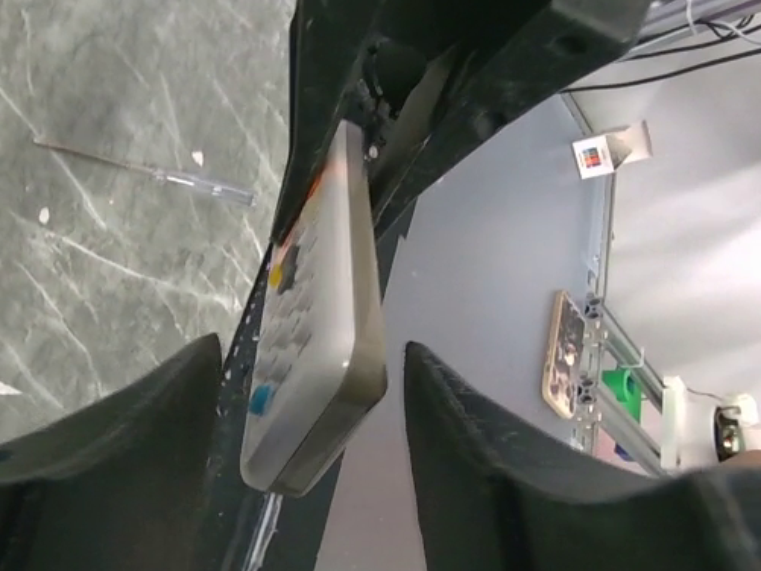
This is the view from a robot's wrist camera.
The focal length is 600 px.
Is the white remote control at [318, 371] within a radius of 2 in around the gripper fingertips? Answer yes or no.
yes
